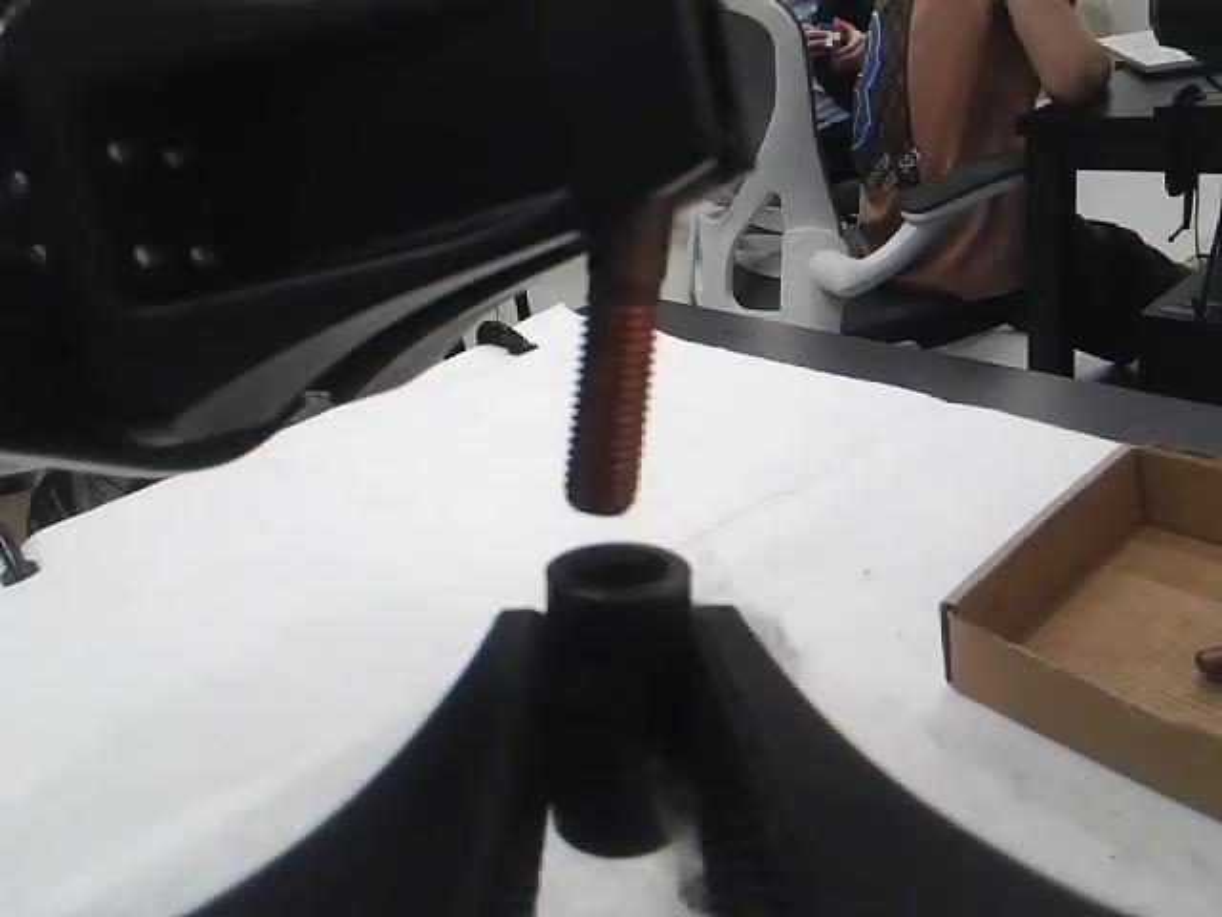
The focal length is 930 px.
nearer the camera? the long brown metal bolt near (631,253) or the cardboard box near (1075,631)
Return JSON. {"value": "long brown metal bolt"}
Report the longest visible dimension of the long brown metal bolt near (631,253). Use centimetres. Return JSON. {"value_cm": 3.5}
